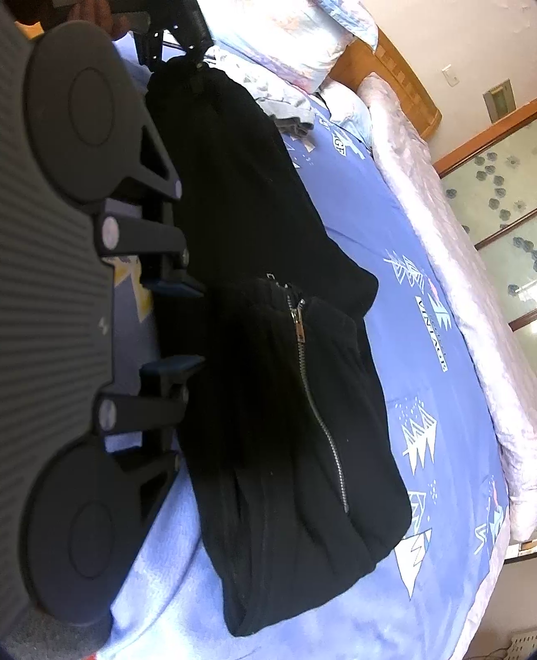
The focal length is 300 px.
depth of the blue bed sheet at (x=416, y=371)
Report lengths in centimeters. Roughly 45.6 centimeters from the viewpoint.
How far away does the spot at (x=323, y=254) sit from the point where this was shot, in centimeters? Depth: 33.0 centimeters.
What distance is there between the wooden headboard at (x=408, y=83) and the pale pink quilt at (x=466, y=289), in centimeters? Approximately 137.0 centimeters.
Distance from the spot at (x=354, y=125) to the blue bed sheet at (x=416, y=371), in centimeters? Close to 102.3 centimeters.
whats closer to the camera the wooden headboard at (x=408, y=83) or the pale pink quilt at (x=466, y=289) The nearer one is the pale pink quilt.
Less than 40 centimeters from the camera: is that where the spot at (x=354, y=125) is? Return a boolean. False
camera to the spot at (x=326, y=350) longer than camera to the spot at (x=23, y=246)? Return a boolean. True
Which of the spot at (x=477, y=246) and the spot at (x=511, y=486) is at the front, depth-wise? The spot at (x=511, y=486).
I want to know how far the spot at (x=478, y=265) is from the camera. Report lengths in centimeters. About 126.6 centimeters.
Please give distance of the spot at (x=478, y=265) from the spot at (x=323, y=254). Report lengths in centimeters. About 137.2 centimeters apart.
